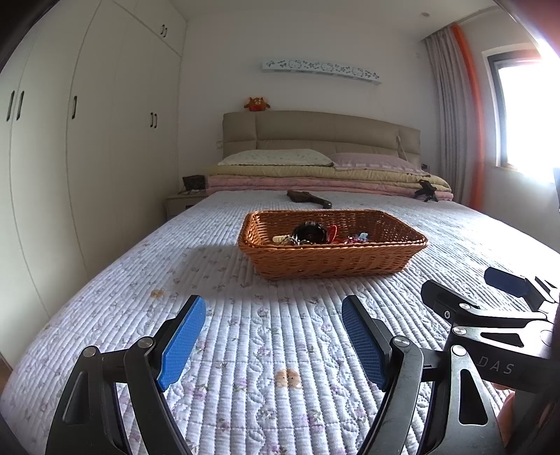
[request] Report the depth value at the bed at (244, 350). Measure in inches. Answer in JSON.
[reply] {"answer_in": 7.2}
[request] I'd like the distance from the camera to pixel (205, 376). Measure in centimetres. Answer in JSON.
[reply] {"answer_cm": 15.1}
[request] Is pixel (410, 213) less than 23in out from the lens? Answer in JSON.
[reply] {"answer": false}
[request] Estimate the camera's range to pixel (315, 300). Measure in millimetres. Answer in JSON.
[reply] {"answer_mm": 259}
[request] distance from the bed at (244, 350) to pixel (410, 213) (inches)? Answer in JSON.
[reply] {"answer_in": 32.1}
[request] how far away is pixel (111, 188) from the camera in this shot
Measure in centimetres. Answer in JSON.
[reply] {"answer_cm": 99.5}
